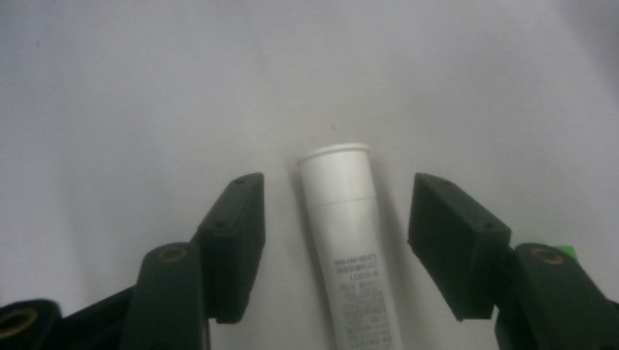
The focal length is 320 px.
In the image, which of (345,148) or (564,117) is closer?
(345,148)

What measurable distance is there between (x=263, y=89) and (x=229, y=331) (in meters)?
0.10

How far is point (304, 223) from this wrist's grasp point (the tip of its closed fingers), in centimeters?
2.1

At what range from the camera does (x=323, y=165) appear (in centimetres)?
10.5

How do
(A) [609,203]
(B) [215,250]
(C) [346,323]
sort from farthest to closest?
(A) [609,203] > (C) [346,323] > (B) [215,250]

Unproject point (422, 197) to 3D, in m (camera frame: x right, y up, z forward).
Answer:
(0.032, -0.006, 0.090)

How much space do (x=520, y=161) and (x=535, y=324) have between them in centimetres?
9.7

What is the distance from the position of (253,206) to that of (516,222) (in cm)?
10.5

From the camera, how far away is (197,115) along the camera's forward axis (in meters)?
0.14

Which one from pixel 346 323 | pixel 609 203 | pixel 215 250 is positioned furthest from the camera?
pixel 609 203

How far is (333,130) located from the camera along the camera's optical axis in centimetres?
13.3

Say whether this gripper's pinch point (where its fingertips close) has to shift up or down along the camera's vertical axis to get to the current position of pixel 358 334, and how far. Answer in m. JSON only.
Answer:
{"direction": "down", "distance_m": 0.042}

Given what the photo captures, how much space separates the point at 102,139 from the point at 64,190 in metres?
0.03

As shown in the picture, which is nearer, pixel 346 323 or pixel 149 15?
pixel 346 323

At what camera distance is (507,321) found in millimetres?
64

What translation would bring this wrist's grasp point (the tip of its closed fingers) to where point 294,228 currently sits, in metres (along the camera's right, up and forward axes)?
(-0.015, -0.014, 0.013)

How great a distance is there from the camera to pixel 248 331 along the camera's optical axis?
118 millimetres

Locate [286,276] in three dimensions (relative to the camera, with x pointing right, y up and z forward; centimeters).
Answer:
(-0.8, -3.9, 12.2)

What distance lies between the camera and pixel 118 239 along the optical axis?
125 millimetres

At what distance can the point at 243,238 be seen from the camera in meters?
0.07

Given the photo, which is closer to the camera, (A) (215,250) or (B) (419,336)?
(A) (215,250)

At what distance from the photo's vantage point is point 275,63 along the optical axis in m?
0.14

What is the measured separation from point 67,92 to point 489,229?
168 millimetres

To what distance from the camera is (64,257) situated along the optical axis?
0.12 meters

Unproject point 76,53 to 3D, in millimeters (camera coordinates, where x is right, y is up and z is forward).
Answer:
(-105, 55, 142)

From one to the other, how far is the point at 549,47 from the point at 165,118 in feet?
0.56

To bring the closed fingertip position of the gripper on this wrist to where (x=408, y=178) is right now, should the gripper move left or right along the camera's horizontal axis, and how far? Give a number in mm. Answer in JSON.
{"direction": "right", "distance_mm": 31}
